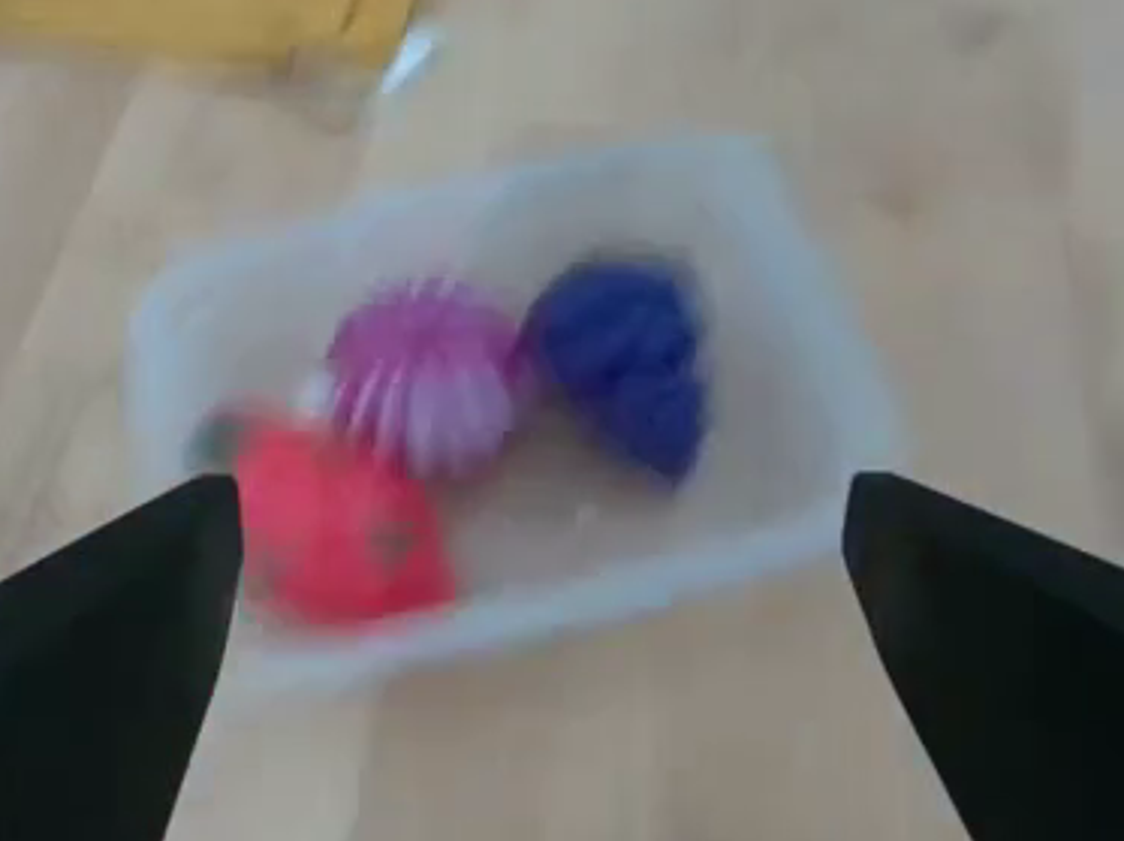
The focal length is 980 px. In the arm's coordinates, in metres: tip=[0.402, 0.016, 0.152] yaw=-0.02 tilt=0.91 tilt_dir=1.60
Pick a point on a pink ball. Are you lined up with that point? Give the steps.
Pink ball: at (432, 372)
Where the gripper would land if lowered straight down: (546, 770)
Offset right in the image ≈ -0.026 m
Offset up in the image ≈ 0.089 m
Image right, in the arm's axes = (cos(yaw), sin(yaw)) = (cos(-0.02), sin(-0.02)) = (1.000, -0.020)
Image up, in the arm's axes = (-sin(yaw), cos(yaw)) = (0.020, 1.000)
Move = offset right × image right + offset up × image up = -0.026 × (1.000, -0.020) + 0.089 × (0.020, 1.000) = (-0.024, 0.090) m
Goal = tip + move = (0.402, 0.016) + (-0.024, 0.090) = (0.378, 0.106) m
Length of the move = √((-0.024)² + 0.090²) = 0.093 m
Lined up (within 0.02 m)? 0.093 ≥ 0.02, so no
